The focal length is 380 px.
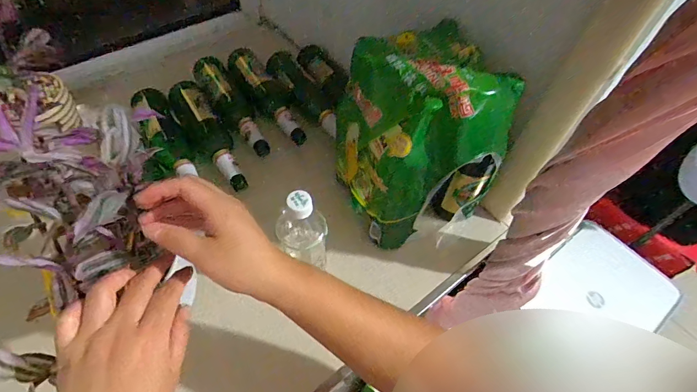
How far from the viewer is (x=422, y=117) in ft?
1.559

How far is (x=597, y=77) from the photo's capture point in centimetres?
48.0

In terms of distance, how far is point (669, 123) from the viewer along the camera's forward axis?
0.365m

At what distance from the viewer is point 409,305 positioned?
0.619 meters

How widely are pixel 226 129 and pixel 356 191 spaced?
284mm

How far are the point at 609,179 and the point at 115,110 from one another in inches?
18.08

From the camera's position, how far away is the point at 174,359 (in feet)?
0.991

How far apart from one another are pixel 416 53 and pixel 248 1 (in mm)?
617

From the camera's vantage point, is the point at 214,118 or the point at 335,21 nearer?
the point at 214,118

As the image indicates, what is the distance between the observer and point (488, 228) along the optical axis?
26.93 inches

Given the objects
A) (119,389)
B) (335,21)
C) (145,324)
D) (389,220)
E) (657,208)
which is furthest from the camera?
(657,208)

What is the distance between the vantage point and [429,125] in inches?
18.86

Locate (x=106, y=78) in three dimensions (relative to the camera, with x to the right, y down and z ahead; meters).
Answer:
(-0.533, -0.260, 0.837)

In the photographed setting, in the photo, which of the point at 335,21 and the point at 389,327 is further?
the point at 335,21

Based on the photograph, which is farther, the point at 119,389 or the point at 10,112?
the point at 10,112

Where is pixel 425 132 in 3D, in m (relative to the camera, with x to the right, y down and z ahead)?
(0.097, -0.081, 0.483)

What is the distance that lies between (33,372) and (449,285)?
53.2 cm

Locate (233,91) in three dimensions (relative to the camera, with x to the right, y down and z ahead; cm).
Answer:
(-23.1, -21.0, 76.9)

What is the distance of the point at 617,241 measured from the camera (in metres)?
0.917

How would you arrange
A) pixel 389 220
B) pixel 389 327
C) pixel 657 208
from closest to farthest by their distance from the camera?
pixel 389 327 → pixel 389 220 → pixel 657 208

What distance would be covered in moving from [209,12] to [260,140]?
0.446 meters

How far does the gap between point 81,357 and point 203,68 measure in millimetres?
672

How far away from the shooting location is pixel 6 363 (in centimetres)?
30.7
